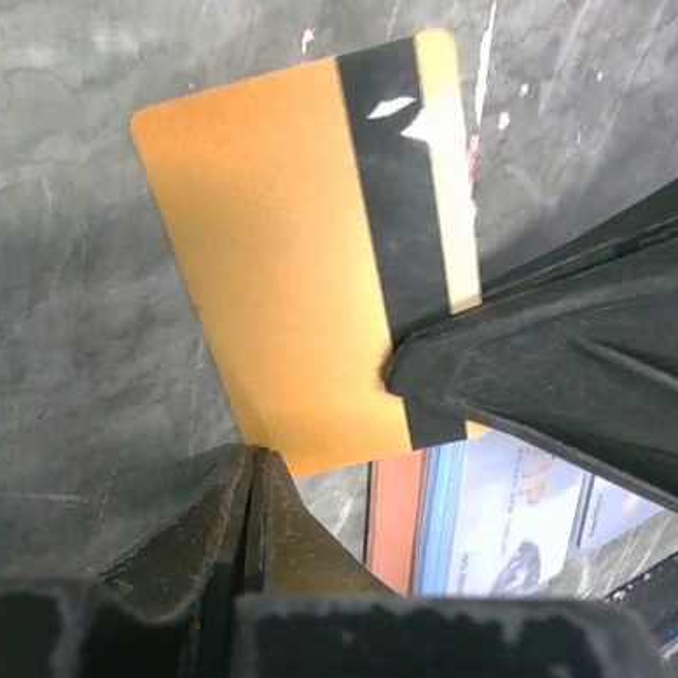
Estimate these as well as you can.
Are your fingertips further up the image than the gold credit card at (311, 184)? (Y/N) N
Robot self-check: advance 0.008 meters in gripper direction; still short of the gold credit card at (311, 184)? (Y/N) Y
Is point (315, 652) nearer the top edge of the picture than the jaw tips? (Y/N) N
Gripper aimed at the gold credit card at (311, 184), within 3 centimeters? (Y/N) N
